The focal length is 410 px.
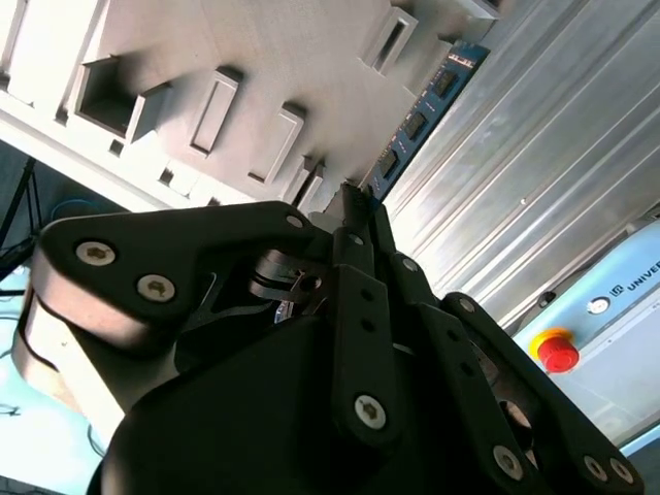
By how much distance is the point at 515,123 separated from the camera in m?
0.285

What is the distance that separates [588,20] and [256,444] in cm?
30.9

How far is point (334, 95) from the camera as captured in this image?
0.884 ft

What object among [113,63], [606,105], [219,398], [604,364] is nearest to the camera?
[219,398]

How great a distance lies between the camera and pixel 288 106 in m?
0.272

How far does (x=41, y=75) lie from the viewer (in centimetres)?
26.9

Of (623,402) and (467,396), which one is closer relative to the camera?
(467,396)

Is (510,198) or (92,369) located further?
(510,198)

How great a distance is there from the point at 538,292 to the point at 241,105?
0.958 feet

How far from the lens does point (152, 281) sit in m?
0.076

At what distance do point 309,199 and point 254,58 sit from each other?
9.7cm

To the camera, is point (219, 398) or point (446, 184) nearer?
point (219, 398)

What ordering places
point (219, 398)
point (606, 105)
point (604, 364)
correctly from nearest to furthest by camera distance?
1. point (219, 398)
2. point (606, 105)
3. point (604, 364)

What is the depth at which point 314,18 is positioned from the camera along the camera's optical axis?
0.246 meters

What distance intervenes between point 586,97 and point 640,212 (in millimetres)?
114

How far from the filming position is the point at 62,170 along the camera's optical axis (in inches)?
11.88

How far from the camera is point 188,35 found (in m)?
0.250

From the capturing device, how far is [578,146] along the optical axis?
29.3 cm

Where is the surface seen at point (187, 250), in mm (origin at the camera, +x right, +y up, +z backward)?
(-30, -1, -88)

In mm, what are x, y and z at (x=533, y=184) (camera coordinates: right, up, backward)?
(155, 46, -308)

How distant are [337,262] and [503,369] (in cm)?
5.1

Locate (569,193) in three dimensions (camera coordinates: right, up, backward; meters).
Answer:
(0.186, 0.039, -0.312)

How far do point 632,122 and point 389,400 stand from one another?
316mm
